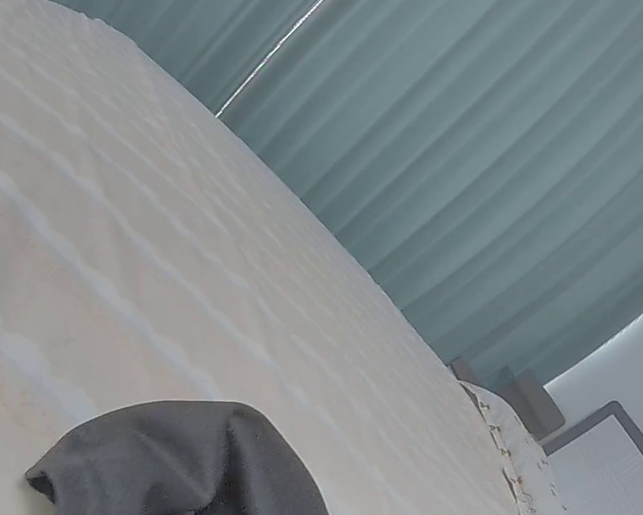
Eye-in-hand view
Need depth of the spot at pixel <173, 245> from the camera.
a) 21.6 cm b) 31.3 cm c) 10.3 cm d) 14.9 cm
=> b
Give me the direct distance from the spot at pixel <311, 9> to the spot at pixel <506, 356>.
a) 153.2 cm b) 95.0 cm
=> a
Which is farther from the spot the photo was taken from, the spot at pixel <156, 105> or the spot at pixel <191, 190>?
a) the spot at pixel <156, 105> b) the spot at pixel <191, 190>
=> a
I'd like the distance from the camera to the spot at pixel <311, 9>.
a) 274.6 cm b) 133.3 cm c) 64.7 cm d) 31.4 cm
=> b
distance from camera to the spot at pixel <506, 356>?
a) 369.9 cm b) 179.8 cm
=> b
